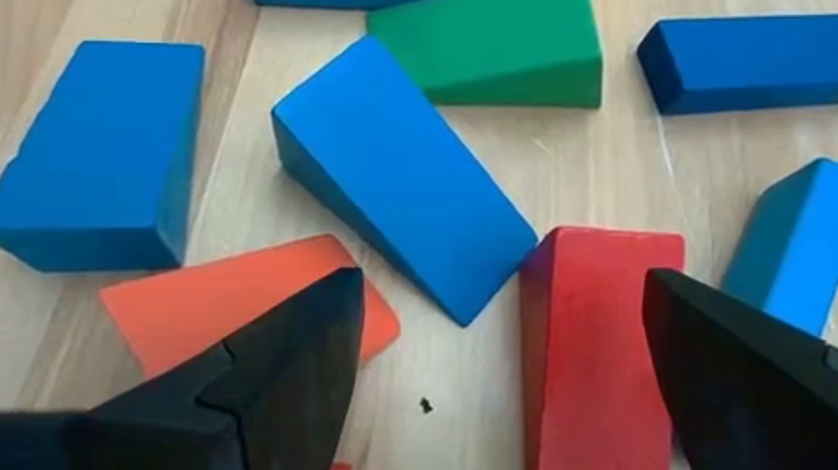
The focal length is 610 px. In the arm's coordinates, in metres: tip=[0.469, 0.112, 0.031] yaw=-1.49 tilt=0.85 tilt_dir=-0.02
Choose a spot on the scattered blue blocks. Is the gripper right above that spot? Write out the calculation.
Scattered blue blocks: pixel (398, 175)
Spot straight below the gripper: (478, 330)
Offset right in the picture ≈ -0.020 m
Offset up in the picture ≈ 0.029 m
Picture right, in the arm's axes = (cos(yaw), sin(yaw)) = (cos(-1.49), sin(-1.49)) = (0.081, -0.997)
Picture up, in the arm's axes = (-sin(yaw), cos(yaw)) = (0.997, 0.081)
Move = offset right × picture right + offset up × picture up = -0.020 × (0.081, -0.997) + 0.029 × (0.997, 0.081) = (0.027, 0.022) m
Target = tip + move = (0.469, 0.112) + (0.027, 0.022) = (0.496, 0.134) m
Distance to move = √(0.027² + 0.022²) = 0.035 m
Lined up (within 0.02 m)? 0.035 ≥ 0.02, so no
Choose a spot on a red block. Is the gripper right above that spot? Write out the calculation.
Red block: pixel (597, 361)
Spot straight below the gripper: (478, 330)
Offset right in the picture ≈ 0.022 m
Offset up in the picture ≈ -0.010 m
Picture right, in the arm's axes = (cos(yaw), sin(yaw)) = (cos(-1.49), sin(-1.49)) = (0.081, -0.997)
Picture up, in the arm's axes = (-sin(yaw), cos(yaw)) = (0.997, 0.081)
Move = offset right × picture right + offset up × picture up = 0.022 × (0.081, -0.997) + (-0.010) × (0.997, 0.081) = (-0.008, -0.023) m
Target = tip + move = (0.469, 0.112) + (-0.008, -0.023) = (0.461, 0.089) m
Distance to move = √((-0.008)² + (-0.023)²) = 0.024 m
Lined up (within 0.02 m)? 0.024 ≥ 0.02, so no
